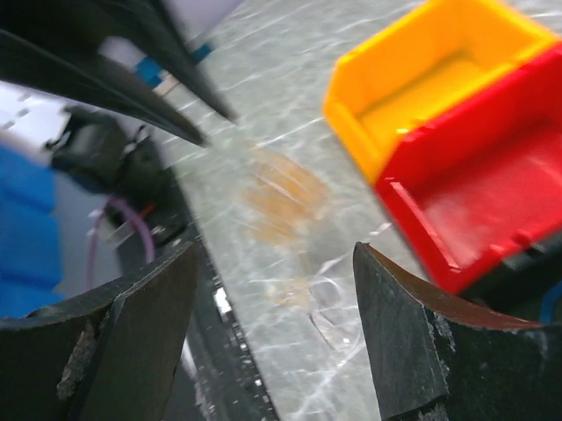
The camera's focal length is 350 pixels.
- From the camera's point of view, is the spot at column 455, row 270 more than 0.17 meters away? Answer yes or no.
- yes
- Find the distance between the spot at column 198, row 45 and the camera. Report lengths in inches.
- ~22.8 inches
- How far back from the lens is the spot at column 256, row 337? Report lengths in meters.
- ~0.352 meters
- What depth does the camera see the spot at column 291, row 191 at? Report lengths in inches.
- ~16.0 inches
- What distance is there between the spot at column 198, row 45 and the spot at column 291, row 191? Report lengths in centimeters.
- ~34.4 centimeters
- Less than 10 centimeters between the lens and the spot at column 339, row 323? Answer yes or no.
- no
